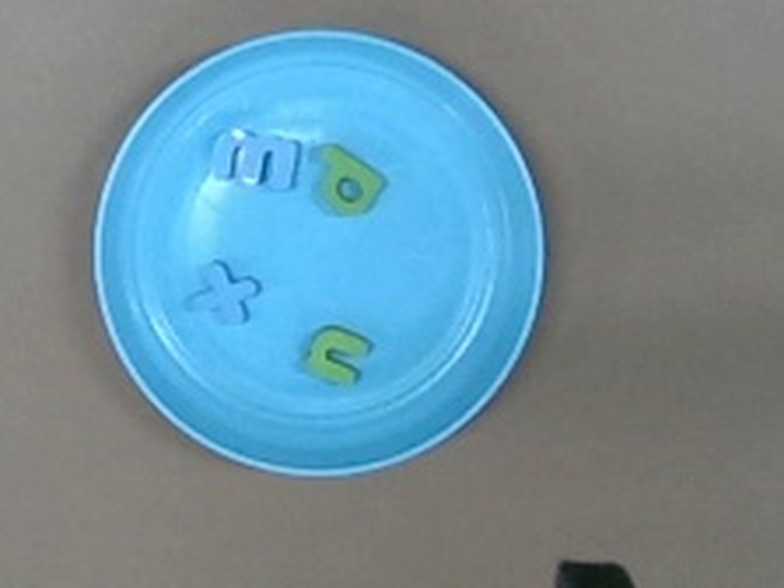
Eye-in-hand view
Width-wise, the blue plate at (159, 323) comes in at 20.0cm.
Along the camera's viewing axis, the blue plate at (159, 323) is 62.2cm out.
